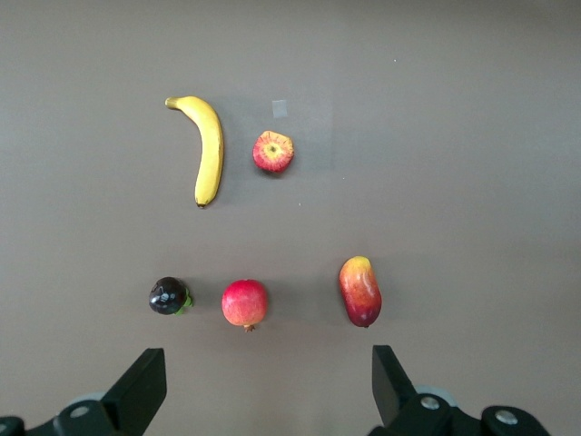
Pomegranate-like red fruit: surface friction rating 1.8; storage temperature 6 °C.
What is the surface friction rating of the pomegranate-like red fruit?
Its surface friction rating is 1.8.
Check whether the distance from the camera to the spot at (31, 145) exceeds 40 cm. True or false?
true
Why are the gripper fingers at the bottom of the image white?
They are black, not white.
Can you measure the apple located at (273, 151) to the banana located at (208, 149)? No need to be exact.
About 11 cm apart.
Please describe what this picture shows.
The picture shows several pieces of fruit or imitation fruit spread out on a plain grey surface, with two black gripper fingers at the bottom edge.
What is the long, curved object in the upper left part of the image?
It is a yellow banana.
